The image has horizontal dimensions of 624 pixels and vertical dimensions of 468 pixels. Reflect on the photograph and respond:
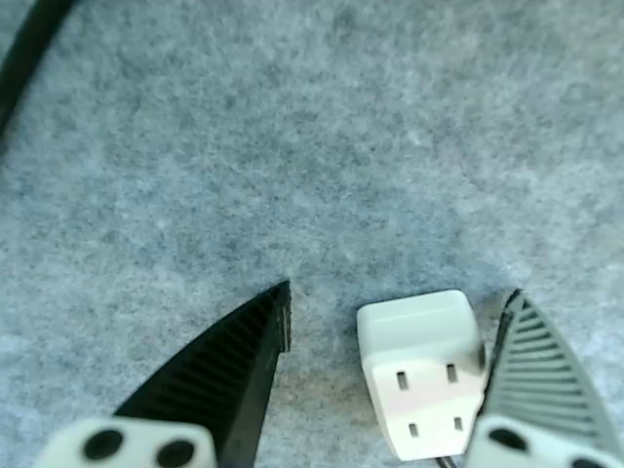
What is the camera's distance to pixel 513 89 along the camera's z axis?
9.5 cm

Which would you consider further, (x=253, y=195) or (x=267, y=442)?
(x=267, y=442)

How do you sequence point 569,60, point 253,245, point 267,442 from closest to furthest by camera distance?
point 569,60, point 253,245, point 267,442

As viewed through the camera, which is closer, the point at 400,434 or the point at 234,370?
the point at 234,370

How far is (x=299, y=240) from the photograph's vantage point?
0.369ft

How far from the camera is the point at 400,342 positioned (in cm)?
10.8

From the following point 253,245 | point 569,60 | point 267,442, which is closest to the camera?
point 569,60

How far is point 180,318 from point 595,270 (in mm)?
113

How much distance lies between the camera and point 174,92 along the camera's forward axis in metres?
0.096

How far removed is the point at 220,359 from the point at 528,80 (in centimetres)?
8.9

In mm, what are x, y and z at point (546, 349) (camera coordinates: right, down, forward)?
(50, 25, 95)

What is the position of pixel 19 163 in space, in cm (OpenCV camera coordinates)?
(-6.9, -1.7, 10.4)

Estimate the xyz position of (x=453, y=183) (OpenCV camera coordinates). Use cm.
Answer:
(3.4, -1.2, 10.5)

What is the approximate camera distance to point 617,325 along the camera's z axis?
0.124 m

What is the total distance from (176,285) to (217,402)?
1.69 inches

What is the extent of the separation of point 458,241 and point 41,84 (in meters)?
0.103

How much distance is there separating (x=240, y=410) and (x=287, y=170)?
5.3 centimetres

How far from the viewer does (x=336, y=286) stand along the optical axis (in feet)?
0.392

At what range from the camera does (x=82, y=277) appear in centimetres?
12.0

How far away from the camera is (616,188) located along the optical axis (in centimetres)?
10.5

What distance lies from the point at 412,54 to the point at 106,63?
6.4 cm

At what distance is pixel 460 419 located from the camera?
0.118 m
